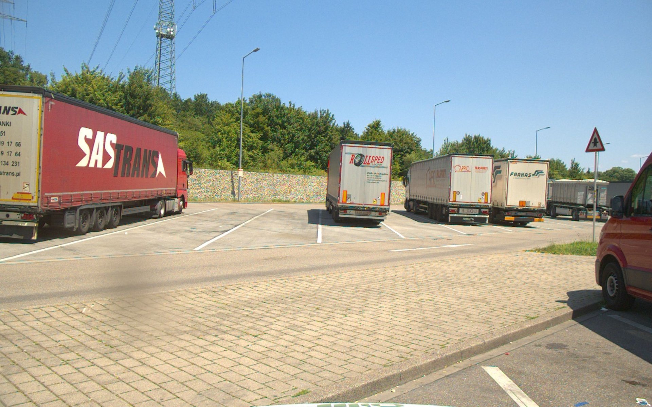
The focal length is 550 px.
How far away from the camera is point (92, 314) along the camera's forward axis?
6.27 metres

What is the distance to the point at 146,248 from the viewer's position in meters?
15.4

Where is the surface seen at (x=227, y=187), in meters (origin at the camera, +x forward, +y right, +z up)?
(47.76, -9.06, 1.07)

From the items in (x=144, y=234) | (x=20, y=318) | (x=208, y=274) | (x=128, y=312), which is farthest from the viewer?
(x=144, y=234)

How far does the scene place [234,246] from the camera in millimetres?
16802

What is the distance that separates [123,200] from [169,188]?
19.9ft

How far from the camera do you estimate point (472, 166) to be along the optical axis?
32.1 metres

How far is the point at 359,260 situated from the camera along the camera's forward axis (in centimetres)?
1311

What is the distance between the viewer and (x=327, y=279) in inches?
361

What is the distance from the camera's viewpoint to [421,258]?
1389cm

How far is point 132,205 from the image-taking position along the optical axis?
77.5 ft

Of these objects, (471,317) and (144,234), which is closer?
(471,317)

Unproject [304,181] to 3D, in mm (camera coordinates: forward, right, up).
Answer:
(54687, -2673, 1763)

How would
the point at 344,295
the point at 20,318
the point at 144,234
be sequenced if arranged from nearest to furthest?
the point at 20,318 < the point at 344,295 < the point at 144,234

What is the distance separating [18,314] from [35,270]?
205 inches

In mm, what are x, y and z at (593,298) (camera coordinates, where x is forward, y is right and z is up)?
(8207, 3919, -1412)

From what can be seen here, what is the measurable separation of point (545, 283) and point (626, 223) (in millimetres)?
2113

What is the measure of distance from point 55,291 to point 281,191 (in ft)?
144

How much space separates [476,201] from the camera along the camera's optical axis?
32192 millimetres

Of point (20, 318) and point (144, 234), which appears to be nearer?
point (20, 318)

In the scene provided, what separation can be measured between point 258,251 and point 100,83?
33.1m

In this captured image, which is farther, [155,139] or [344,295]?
[155,139]

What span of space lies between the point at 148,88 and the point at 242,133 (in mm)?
10947
